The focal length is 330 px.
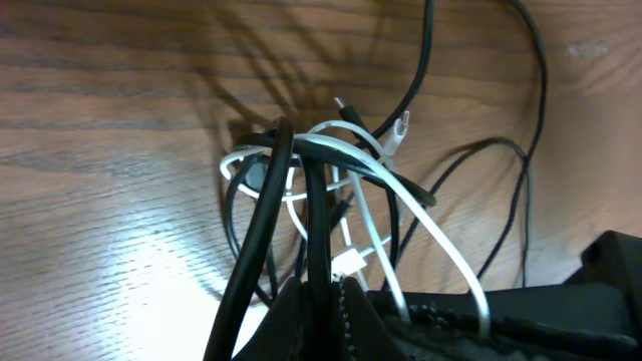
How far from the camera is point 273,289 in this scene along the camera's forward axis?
0.200 m

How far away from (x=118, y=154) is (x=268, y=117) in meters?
0.073

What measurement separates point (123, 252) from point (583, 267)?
195mm

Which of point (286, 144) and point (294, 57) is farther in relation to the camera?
point (294, 57)

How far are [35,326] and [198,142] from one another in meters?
0.109

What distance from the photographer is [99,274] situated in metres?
0.153

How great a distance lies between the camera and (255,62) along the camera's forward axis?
166mm

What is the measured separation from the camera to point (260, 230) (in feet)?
0.305

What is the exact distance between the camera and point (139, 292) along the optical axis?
0.164 metres

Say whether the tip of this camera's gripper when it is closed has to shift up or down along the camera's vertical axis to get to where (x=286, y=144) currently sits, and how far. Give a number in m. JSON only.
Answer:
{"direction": "up", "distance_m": 0.045}

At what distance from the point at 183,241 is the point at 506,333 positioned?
0.148m

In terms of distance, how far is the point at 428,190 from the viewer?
0.256m

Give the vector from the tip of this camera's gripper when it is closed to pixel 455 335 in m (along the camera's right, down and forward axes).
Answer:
(0.043, 0.015, 0.007)

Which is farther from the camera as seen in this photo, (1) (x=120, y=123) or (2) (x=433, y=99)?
(2) (x=433, y=99)

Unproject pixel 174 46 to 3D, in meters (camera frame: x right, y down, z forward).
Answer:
(-0.067, -0.061, 0.146)

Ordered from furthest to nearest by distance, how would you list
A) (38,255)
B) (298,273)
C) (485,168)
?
(485,168)
(298,273)
(38,255)

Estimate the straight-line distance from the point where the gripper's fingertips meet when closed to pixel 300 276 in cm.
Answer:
11.8

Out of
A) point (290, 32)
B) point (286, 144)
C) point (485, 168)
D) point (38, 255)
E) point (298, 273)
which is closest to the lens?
point (286, 144)

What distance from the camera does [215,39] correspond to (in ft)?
0.505

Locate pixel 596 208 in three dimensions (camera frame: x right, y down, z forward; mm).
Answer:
(374, 37, 441)

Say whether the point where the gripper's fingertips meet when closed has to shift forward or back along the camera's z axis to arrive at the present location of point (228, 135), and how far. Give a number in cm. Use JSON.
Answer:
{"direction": "forward", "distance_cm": 7.3}

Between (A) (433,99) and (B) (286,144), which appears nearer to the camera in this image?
(B) (286,144)

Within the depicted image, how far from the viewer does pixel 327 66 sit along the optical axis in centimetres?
18.7

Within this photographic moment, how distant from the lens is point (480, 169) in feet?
0.937

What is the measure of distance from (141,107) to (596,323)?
185 millimetres

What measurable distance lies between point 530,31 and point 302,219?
0.827 feet

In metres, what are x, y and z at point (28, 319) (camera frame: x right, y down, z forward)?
(-0.131, 0.061, 0.143)
